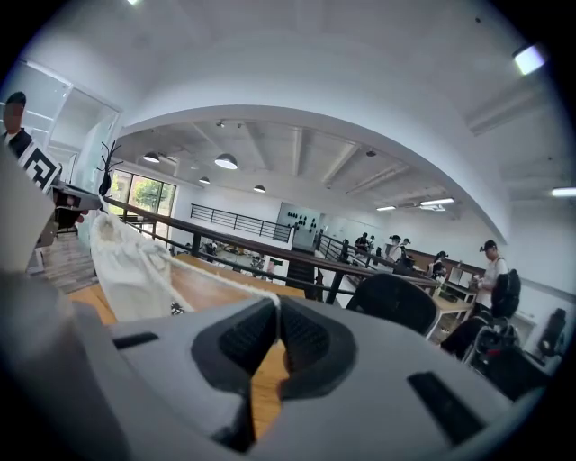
Could you figure out which of point (253, 236) and point (254, 136) is farther away? -> Point (253, 236).
Looking at this photo, would you say point (289, 138) is nearer to the camera than point (364, 199)? -> Yes.
Can you tell how far point (283, 217) is from the camera? -> 6.24 meters.
Which of point (275, 141) and point (239, 180) is at the greater distance from the camera? -> Point (239, 180).
